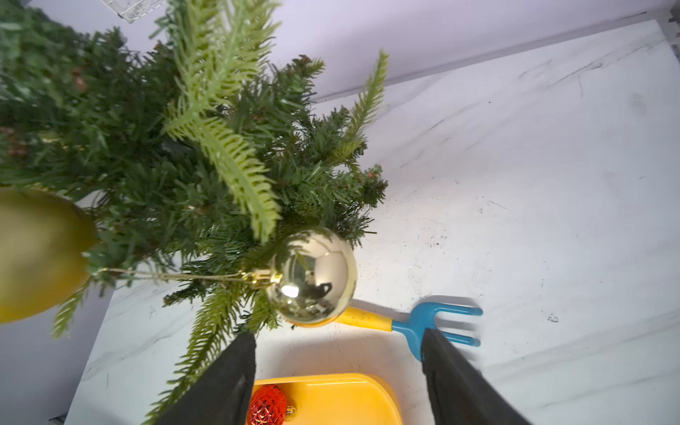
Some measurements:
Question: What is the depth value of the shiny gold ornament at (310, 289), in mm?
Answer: Around 137 millimeters.

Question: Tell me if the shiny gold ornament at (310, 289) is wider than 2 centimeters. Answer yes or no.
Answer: yes

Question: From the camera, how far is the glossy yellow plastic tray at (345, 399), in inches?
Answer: About 13.3 inches.

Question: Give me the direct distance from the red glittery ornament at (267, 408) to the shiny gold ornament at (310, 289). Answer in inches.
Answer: About 12.6 inches apart.

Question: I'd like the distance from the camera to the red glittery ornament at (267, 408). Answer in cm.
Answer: About 34.6 centimeters from the camera.

